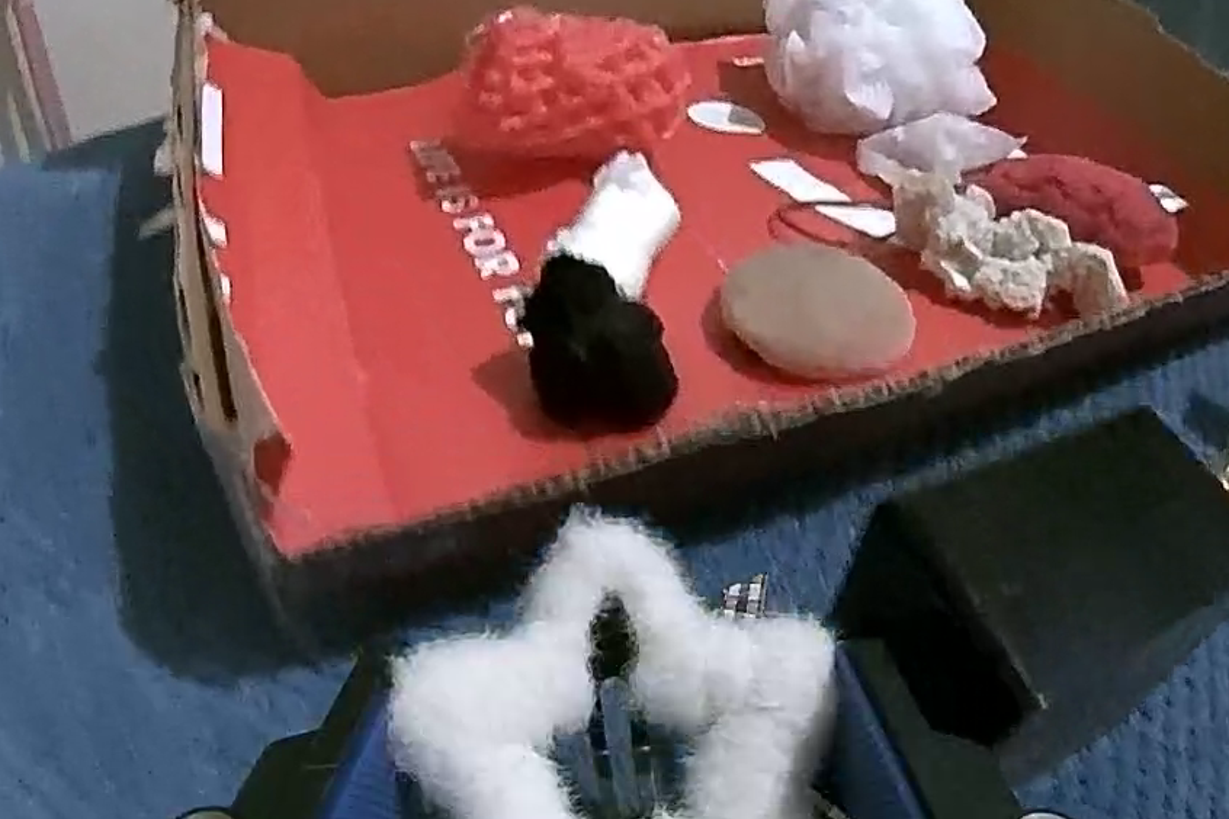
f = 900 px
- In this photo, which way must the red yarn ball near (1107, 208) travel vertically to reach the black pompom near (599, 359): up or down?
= down
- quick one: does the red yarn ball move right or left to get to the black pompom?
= left
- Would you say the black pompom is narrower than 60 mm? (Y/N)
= Y
